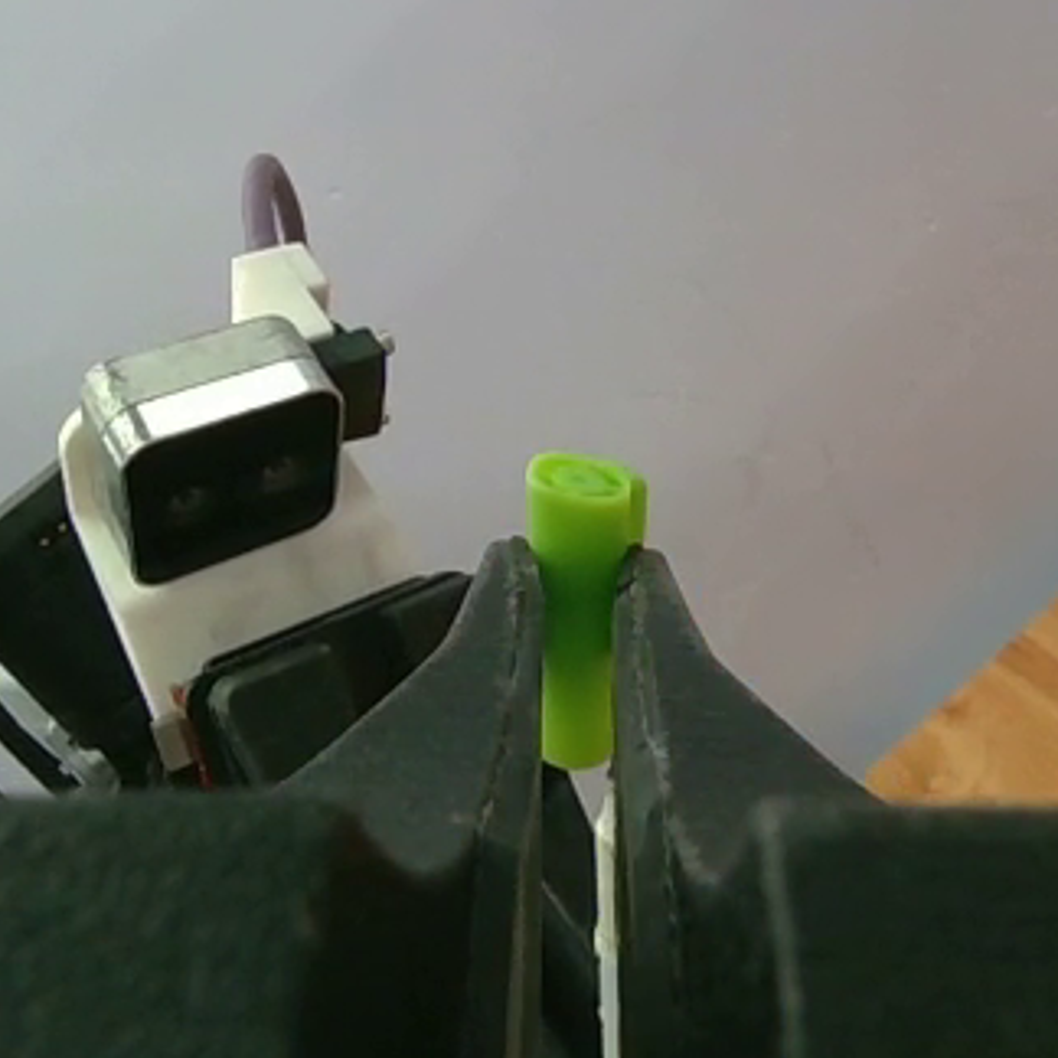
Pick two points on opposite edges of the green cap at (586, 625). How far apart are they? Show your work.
Physical size ≈ 3.4 cm
Edge pixels: (586, 458), (586, 765)
Size in pixels = 765 − 458 = 307 px
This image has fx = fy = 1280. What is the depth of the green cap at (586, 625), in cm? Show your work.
Depth = focal length × physical size / size in pixels = 1280 × 3.4 / 307 = 14.2 cm
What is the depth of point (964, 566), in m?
0.827
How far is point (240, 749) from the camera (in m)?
0.217
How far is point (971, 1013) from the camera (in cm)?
3.1
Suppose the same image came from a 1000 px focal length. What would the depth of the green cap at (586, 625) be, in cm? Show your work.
Depth = focal length × physical size / size in pixels = 1000 × 3.4 / 307 = 11.1 cm
